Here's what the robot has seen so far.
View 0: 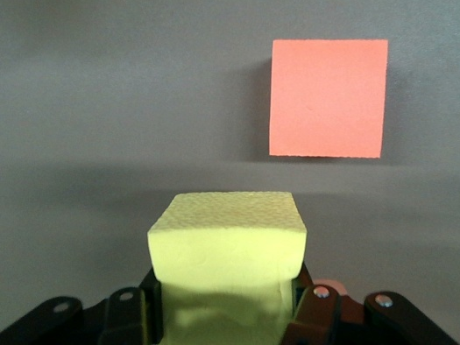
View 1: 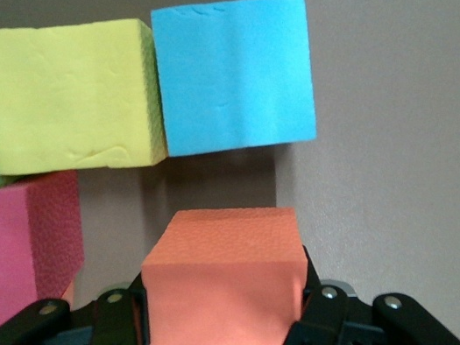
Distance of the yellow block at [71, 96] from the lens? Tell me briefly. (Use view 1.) Somewhere near 5 inches.
